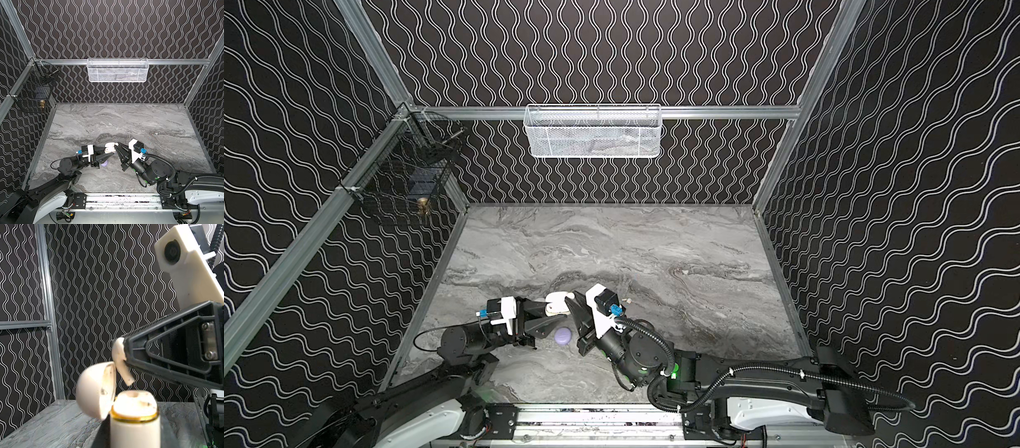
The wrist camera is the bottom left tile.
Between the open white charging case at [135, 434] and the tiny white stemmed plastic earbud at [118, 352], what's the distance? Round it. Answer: Approximately 0.05 meters
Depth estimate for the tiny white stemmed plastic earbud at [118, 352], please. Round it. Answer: Approximately 0.11 meters
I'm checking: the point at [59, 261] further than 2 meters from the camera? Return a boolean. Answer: False
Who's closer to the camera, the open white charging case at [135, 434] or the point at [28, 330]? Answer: The open white charging case at [135, 434]
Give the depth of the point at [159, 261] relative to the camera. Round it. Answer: Approximately 0.16 meters
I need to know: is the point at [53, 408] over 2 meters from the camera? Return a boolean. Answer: False
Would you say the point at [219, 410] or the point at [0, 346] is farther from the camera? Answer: The point at [0, 346]
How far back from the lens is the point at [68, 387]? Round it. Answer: Approximately 0.96 meters
